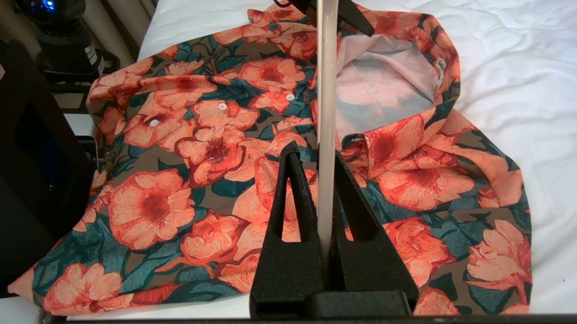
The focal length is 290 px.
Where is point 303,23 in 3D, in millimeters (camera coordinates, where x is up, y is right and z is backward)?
(259, 27, -531)

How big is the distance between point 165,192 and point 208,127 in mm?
111

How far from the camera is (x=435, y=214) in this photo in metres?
0.281

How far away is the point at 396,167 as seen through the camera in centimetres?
32.6

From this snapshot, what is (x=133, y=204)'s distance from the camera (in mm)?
346

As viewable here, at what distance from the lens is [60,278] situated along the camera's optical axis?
1.020 feet

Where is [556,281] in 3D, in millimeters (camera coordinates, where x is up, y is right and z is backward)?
(-97, 221, -236)

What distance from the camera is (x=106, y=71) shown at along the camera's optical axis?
2.105ft

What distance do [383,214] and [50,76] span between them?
2.260ft

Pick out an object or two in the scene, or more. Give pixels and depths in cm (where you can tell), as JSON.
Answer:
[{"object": "hanger", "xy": [326, 89]}, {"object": "shirt", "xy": [203, 158], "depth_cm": 38.7}]

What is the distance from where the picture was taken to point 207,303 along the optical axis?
0.920 feet

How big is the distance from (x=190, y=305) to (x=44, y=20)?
0.585 metres

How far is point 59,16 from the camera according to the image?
52.3 cm

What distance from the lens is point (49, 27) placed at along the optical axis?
539mm
